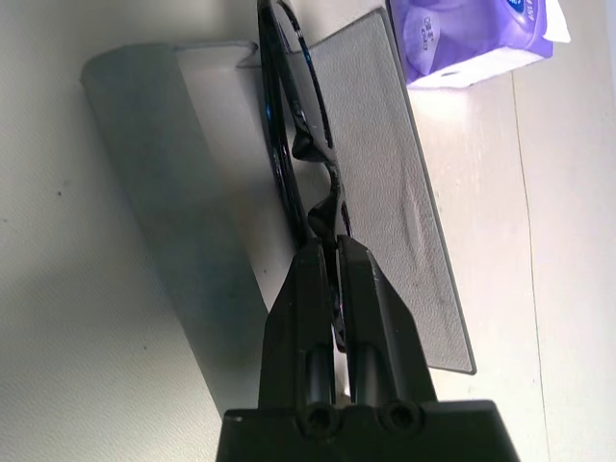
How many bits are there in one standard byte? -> Eight bits
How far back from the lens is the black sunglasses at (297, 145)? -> Maybe 13.7 centimetres.
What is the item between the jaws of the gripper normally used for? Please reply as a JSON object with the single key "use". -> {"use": "worn over the eyes to shield them from bright light"}
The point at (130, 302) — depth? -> Looks like 12.1 centimetres.
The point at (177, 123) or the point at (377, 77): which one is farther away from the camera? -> It's the point at (377, 77).
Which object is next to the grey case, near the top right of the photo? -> A purple packet
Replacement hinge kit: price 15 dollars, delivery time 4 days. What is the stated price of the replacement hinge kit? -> The replacement hinge kit is priced at 15 dollars.
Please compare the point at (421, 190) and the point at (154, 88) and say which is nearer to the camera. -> The closer one is the point at (154, 88).
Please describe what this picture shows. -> A black gripper is positioned at a pair of dark glasses resting on an open grey case, with a purple packet nearby on a pale surface.
